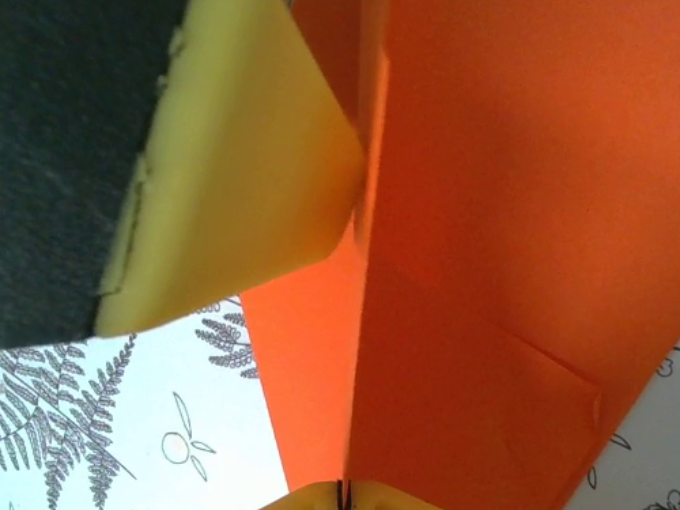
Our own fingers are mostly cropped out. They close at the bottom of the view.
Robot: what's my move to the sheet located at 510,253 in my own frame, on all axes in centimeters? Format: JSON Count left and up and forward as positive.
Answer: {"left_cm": -3.1, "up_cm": 3.9, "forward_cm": 2.3}
